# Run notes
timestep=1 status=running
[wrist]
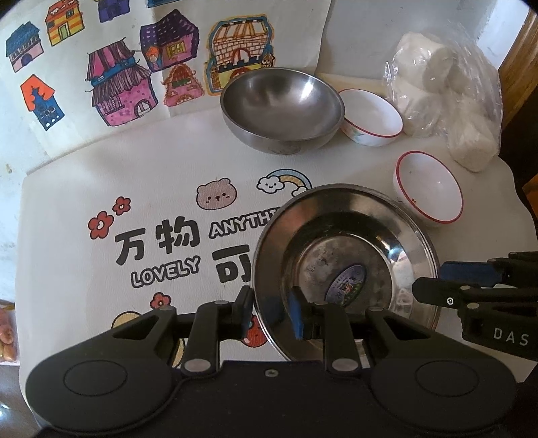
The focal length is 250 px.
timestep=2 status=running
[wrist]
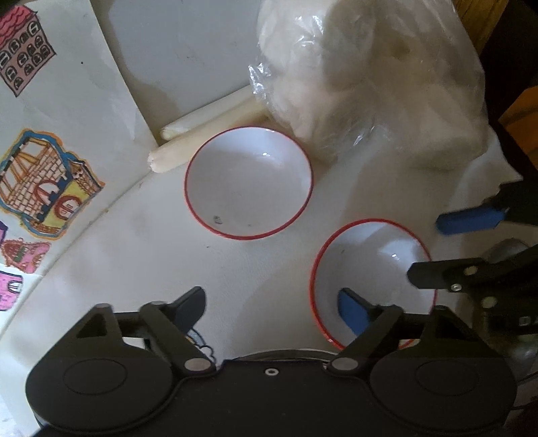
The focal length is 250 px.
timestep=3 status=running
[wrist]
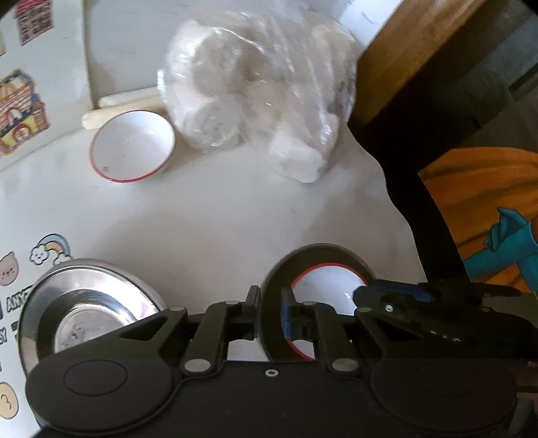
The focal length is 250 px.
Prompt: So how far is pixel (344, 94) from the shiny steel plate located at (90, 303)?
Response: 311 mm

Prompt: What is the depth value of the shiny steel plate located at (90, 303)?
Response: 172 mm

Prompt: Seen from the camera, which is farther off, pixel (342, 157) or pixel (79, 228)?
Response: pixel (342, 157)

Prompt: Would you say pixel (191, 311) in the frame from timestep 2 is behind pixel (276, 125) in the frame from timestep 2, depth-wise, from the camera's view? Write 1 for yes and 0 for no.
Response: 0

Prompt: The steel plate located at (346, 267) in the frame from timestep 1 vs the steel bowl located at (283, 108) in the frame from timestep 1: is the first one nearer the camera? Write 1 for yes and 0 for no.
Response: 1

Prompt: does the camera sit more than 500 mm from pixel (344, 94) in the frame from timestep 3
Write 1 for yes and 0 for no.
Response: 0

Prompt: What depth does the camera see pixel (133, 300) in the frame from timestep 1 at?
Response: 193 mm

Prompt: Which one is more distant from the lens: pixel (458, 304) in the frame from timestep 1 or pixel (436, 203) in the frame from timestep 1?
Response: pixel (436, 203) in the frame from timestep 1

